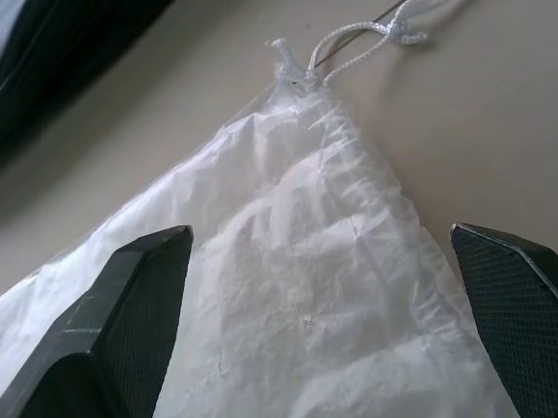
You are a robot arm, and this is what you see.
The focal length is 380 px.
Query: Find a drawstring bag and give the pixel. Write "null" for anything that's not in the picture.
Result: (x=299, y=309)
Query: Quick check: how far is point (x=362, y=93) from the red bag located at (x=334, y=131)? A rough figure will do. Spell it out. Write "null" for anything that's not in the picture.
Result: null
